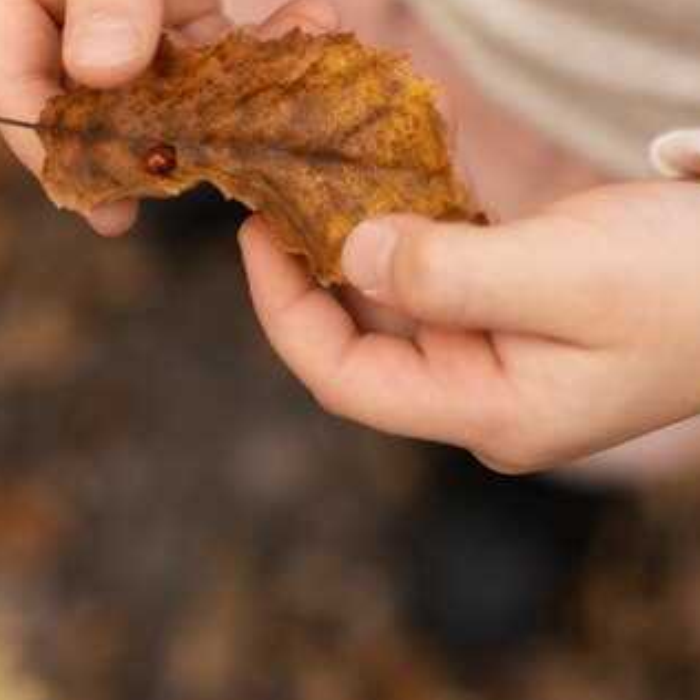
Question: need width of the dry leaf at (262, 138)
Answer in centimeters. Leave out the unit.
Answer: 3.9

Question: how long is the dry leaf at (262, 138) actually, not in the image
Answer in centimeters. Leave out the unit.
Answer: 8.1

Question: Depth to the dry leaf at (262, 138), please. Answer in centimeters. Leave out the unit.
Answer: 43.5

